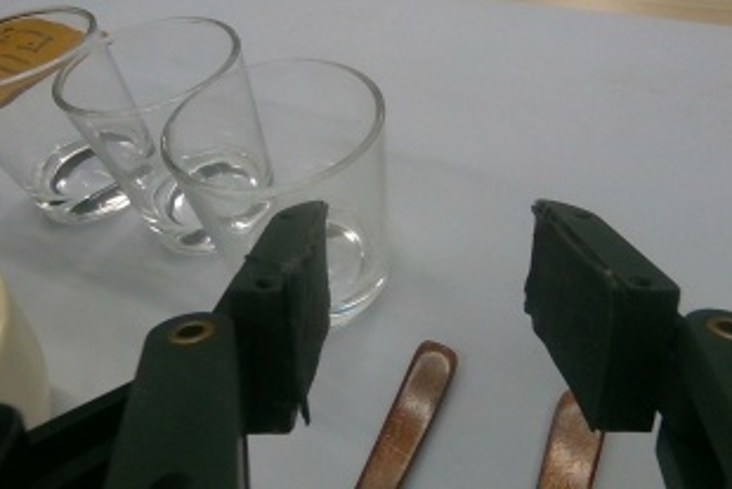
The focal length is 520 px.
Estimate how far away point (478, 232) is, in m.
0.24
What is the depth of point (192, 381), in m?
0.06
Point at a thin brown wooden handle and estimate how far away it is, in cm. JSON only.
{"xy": [435, 360], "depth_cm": 18.9}
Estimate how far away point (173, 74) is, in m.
0.24
